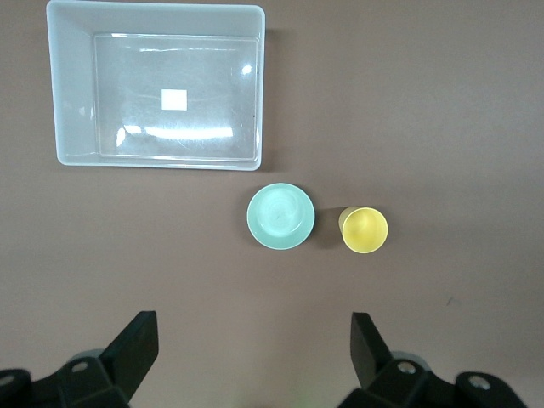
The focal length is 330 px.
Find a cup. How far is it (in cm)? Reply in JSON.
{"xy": [365, 231], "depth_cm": 58.0}
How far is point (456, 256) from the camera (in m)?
0.638
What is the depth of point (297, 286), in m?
0.649
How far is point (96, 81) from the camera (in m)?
0.586
